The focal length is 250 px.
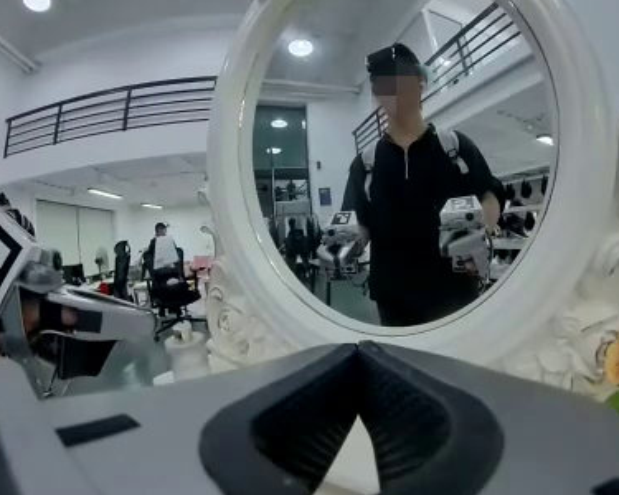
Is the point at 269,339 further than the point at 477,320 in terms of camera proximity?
Yes

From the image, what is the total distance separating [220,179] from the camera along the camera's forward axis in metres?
0.400

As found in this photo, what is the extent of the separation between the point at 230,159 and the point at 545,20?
0.468m

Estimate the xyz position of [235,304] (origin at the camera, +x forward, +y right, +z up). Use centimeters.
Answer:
(41.2, -12.3, -9.4)

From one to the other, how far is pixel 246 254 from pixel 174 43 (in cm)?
492.6

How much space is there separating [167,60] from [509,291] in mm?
5053

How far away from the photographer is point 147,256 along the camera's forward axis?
120.00 inches

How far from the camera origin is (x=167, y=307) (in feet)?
9.651

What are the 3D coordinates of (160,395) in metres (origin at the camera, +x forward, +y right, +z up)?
(0.069, -0.047, -0.045)

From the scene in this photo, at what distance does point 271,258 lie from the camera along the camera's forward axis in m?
0.398

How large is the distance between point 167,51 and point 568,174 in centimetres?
513.6

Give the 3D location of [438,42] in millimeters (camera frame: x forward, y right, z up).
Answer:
(2815, 1911, 3250)

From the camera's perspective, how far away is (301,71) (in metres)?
4.012

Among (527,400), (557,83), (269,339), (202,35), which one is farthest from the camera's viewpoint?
(202,35)

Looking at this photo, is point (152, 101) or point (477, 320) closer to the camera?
point (477, 320)

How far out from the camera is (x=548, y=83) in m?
0.151

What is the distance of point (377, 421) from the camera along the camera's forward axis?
0.292 feet

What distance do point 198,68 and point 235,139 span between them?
432.1 centimetres

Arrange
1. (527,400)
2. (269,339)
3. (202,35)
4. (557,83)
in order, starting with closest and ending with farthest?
(527,400)
(557,83)
(269,339)
(202,35)

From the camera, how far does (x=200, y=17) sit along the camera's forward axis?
10.330ft

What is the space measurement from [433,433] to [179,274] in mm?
3445

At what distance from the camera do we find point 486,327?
198 mm
